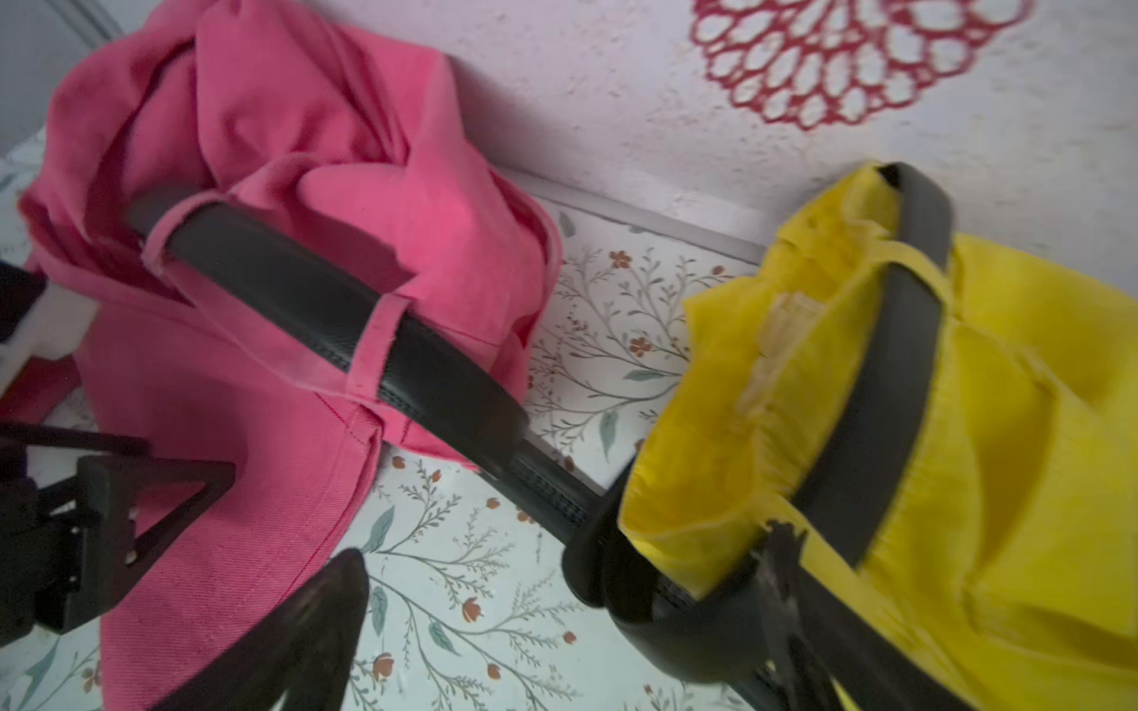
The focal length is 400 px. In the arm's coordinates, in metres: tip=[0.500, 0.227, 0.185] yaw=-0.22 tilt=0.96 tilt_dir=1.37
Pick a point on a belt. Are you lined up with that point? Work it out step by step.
Belt: at (431, 370)
Spot straight below the gripper: (571, 578)
Gap right in the image ~ -0.060 m
Gap up in the image ~ 0.072 m
Image right, in the arm's axes = (cos(yaw), sin(yaw)) = (cos(-0.22), sin(-0.22)) = (0.976, -0.218)
Image up, in the arm's axes = (-sin(yaw), cos(yaw)) = (0.218, 0.976)
Move = gap right * image right + gap up * image up = -0.060 * (0.976, -0.218) + 0.072 * (0.218, 0.976) = (-0.043, 0.083) m
New position = tip + move = (0.500, 0.227) + (-0.043, 0.083) = (0.457, 0.310) m
Distance to move = sqrt((-0.043)**2 + 0.083**2) = 0.093 m
Lined up (within 0.02 m)? 0.093 >= 0.02, so no
